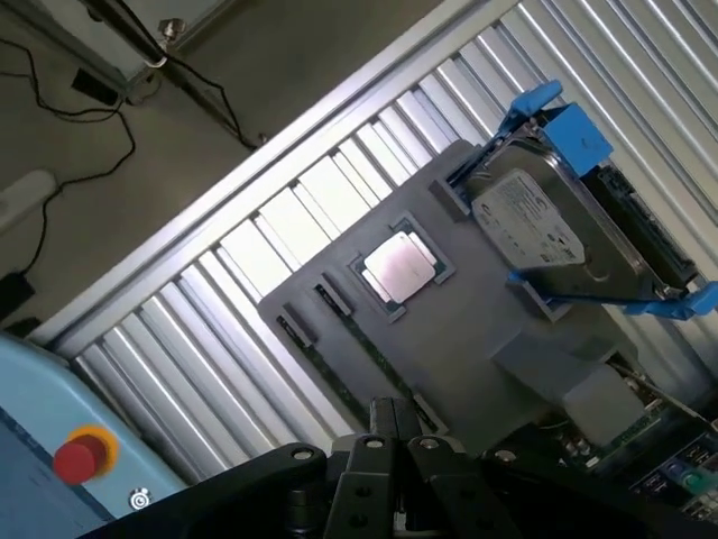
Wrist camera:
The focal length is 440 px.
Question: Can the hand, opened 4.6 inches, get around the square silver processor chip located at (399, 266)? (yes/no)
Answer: Yes

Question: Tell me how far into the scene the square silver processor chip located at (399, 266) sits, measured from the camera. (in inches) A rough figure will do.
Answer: 13 inches

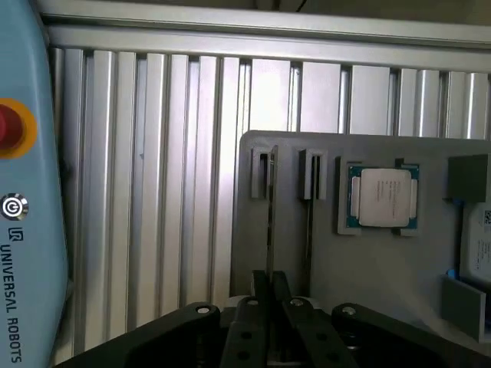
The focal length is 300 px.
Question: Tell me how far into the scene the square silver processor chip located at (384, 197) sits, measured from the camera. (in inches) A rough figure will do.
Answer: 9 inches

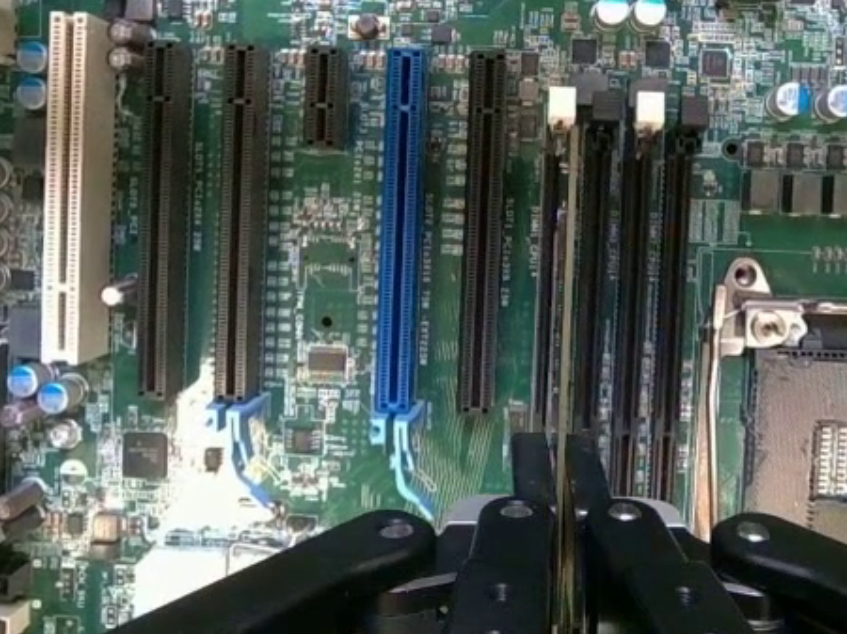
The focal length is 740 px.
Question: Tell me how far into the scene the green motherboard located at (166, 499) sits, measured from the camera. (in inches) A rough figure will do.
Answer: 8 inches

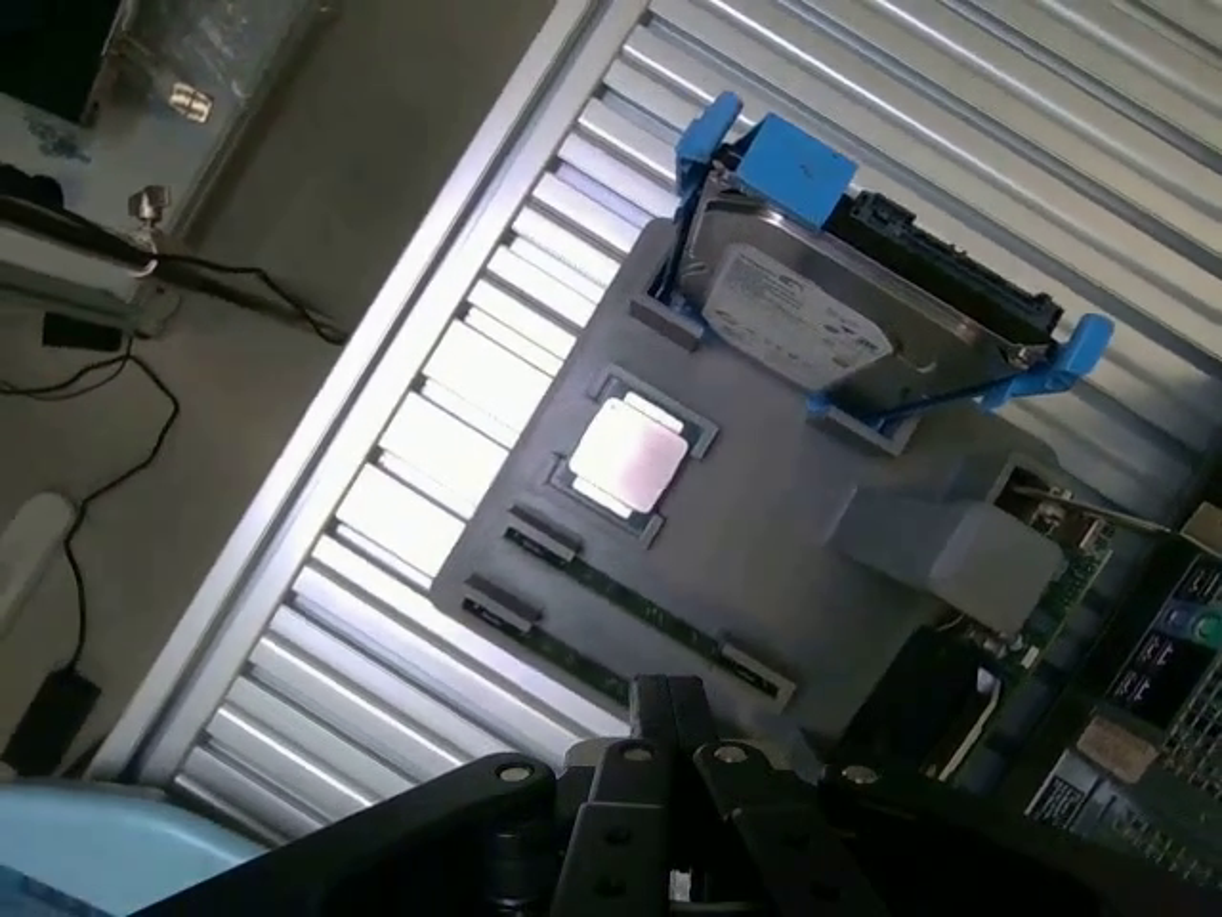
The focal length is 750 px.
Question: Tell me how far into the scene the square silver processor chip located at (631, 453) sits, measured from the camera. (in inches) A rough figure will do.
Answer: 13 inches

